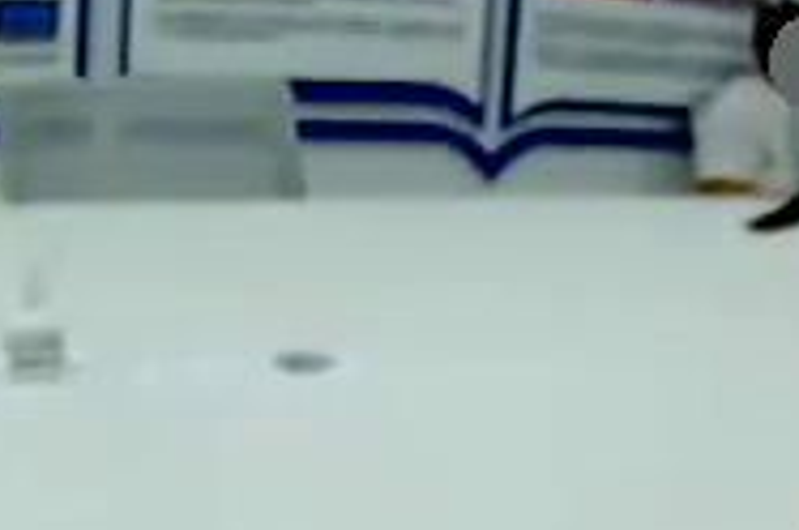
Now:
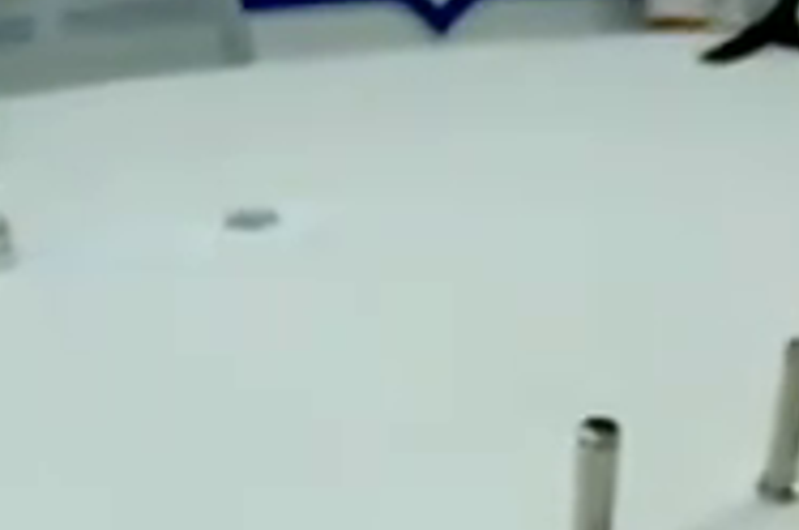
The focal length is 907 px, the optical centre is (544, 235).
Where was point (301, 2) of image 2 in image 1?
[356, 137]
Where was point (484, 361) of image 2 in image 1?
[525, 525]
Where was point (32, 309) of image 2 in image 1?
[79, 426]
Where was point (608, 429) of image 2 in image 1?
out of view
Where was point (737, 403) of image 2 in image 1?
out of view
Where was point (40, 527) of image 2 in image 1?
out of view
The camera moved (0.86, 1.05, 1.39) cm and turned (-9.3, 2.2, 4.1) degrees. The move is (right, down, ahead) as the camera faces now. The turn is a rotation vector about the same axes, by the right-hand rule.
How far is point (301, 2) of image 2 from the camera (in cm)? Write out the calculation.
Same point in image 1: (356, 137)
Lens distortion: too large to triangulate
Depth by eye: about 221.3 cm
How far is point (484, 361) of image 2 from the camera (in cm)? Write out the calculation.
Same point in image 1: (525, 525)
Lens distortion: too large to triangulate
Depth by eye: about 39.3 cm
